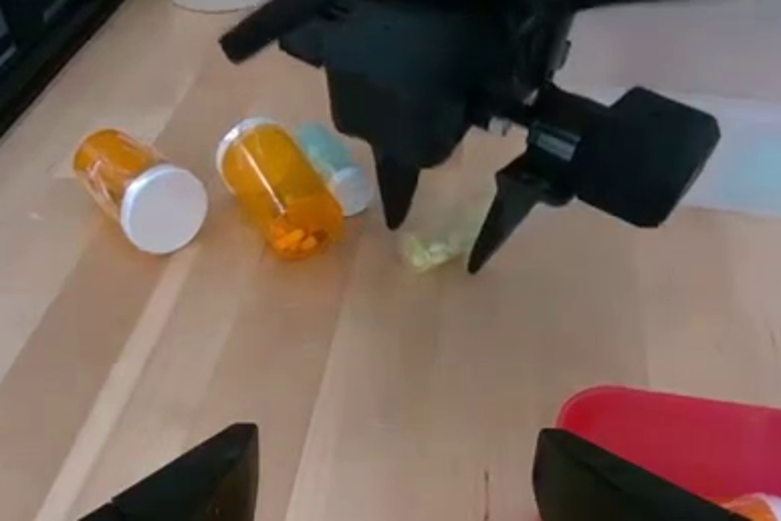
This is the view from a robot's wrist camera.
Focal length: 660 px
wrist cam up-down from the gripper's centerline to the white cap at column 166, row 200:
Up 1.2 centimetres
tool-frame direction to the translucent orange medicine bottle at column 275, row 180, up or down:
Up
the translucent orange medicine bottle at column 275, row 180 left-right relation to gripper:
Left
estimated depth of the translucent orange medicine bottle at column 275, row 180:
33.0 centimetres
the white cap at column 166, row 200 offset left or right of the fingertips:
Left 9.8 centimetres
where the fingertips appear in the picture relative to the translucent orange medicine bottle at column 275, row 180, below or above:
Below
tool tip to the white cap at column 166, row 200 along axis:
23.3 centimetres
